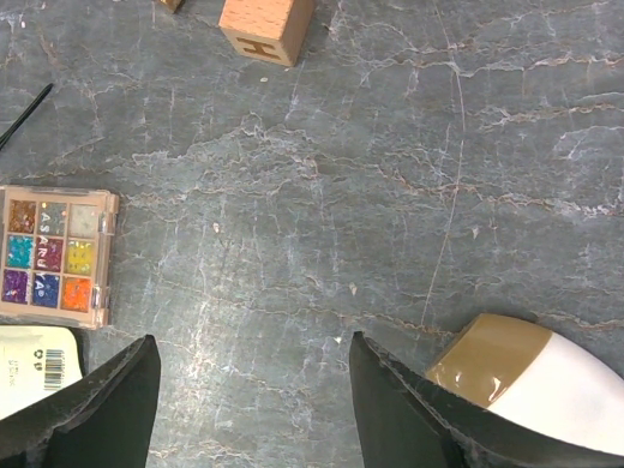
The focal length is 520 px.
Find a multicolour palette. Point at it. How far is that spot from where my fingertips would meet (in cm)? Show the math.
Where the fingertips would meet: at (253, 348), depth ≈ 15.0 cm
Multicolour palette: at (54, 222), depth ≈ 27.5 cm
Ahead = object depth - fingertip depth = 27.5 - 15.0 = 12.5 cm
Right of the fingertips ≈ -10.7 cm
Down from the fingertips ≈ -5.2 cm
Distance = √(ahead² + right² + down²) = √(12.5² + (-10.7)² + (-5.2)²) = 17.3 cm
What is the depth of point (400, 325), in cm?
23.1
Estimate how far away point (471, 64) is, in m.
0.223
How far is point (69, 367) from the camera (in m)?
0.277
